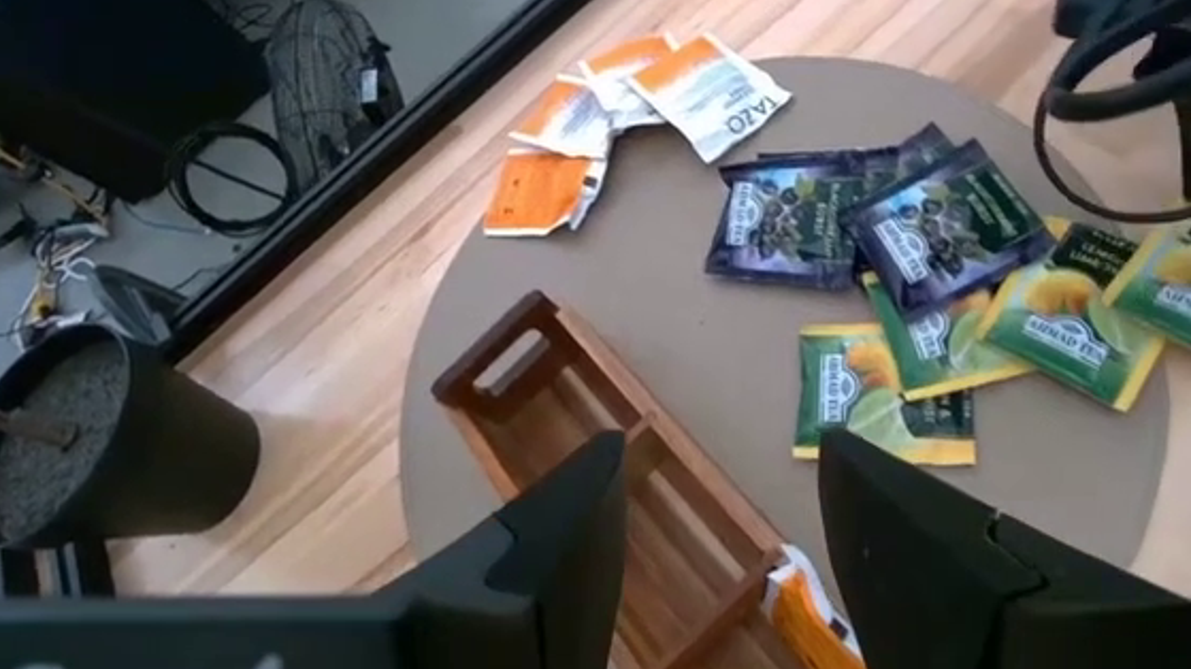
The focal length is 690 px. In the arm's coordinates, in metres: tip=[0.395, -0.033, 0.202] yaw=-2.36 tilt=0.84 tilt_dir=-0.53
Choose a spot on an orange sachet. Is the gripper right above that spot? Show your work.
Orange sachet: at (804, 610)
Going straight down, the gripper lands at: (812, 579)
Offset right in the picture ≈ -0.004 m
Offset up in the picture ≈ -0.009 m
Picture right, in the arm's axes = (cos(yaw), sin(yaw)) = (cos(-2.36), sin(-2.36)) = (-0.710, -0.704)
Picture up, in the arm's axes = (-sin(yaw), cos(yaw)) = (0.704, -0.710)
Move = offset right × picture right + offset up × picture up = -0.004 × (-0.710, -0.704) + (-0.009) × (0.704, -0.710) = (-0.003, 0.009) m
Target = tip + move = (0.395, -0.033) + (-0.003, 0.009) = (0.392, -0.024) m
Length of the move = √((-0.003)² + 0.009²) = 0.009 m
Lined up (within 0.02 m)? 0.009 < 0.02, so yes
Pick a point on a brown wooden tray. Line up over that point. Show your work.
Brown wooden tray: at (682, 544)
Going straight down, the gripper lands at: (812, 579)
Offset right in the picture ≈ -0.061 m
Offset up in the picture ≈ 0.025 m
Picture right, in the arm's axes = (cos(yaw), sin(yaw)) = (cos(-2.36), sin(-2.36)) = (-0.710, -0.704)
Picture up, in the arm's axes = (-sin(yaw), cos(yaw)) = (0.704, -0.710)
Move = offset right × picture right + offset up × picture up = -0.061 × (-0.710, -0.704) + 0.025 × (0.704, -0.710) = (0.061, 0.025) m
Target = tip + move = (0.395, -0.033) + (0.061, 0.025) = (0.456, -0.008) m
Length of the move = √(0.061² + 0.025²) = 0.066 m
Lined up before the move (within 0.02 m)? 0.066 ≥ 0.02, so no
